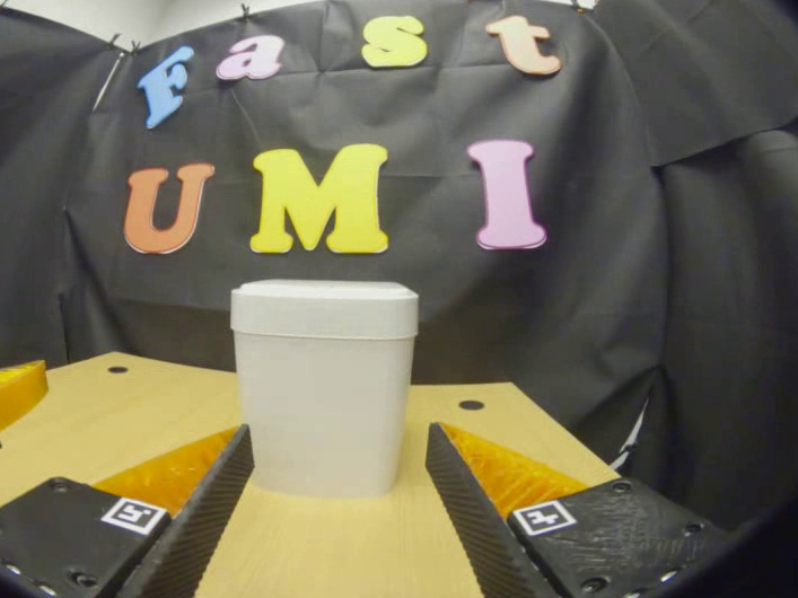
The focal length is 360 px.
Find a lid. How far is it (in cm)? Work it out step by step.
Position in the image: (334, 309)
Edges: (232, 307), (417, 311)
Apparent span = sqrt((417 - 232)^2 + (311 - 307)^2) = 185 px
Real span ≈ 19.1 cm
Depth = focal length * real span / apparent span = 360 * 19.1 / 185 = 37.2 cm
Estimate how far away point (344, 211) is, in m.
0.870
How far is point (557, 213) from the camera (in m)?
0.744
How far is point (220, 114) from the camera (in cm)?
94.4
